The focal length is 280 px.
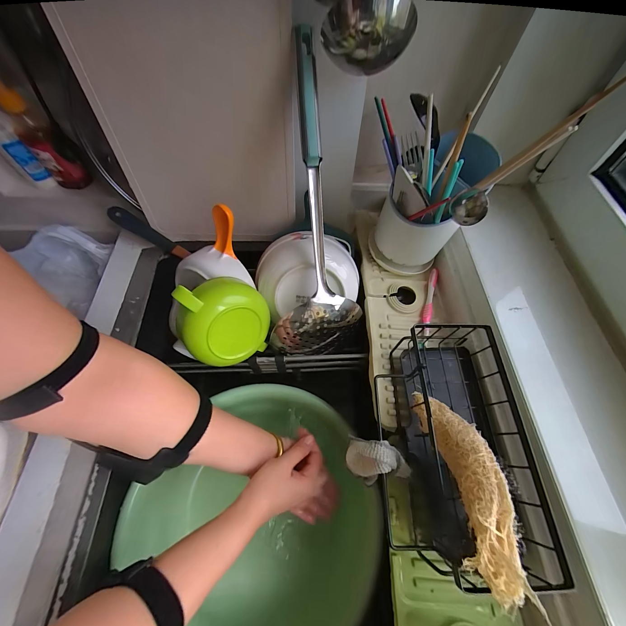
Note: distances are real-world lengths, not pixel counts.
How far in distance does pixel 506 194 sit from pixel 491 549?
522 mm

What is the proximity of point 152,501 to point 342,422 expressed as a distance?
0.285 meters

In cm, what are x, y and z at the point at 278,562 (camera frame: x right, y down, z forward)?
(-5.6, 40.8, 44.9)

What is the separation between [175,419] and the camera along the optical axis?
276mm

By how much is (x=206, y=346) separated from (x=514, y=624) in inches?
17.13

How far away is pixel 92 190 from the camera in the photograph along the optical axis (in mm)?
536

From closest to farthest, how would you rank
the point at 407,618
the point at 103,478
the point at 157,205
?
the point at 407,618
the point at 103,478
the point at 157,205

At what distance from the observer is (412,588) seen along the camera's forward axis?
285mm

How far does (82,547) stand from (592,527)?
68.5 centimetres

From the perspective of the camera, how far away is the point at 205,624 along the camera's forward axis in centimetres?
36.9

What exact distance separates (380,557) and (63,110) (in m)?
0.743

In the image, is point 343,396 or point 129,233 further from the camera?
point 343,396

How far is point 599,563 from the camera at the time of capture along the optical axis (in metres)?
0.395

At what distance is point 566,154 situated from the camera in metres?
0.406

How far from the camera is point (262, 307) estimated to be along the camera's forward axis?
14.86 inches

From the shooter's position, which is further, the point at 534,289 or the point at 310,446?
the point at 534,289

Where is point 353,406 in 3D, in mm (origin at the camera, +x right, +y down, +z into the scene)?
(109, 253, 742)

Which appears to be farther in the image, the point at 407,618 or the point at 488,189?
the point at 488,189

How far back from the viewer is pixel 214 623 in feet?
1.232

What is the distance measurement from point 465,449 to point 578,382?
1.223 ft

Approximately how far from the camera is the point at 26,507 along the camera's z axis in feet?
1.019

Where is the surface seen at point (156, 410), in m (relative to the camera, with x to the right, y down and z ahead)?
(-0.152, 0.094, 0.266)

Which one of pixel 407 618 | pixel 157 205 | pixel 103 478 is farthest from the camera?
pixel 157 205
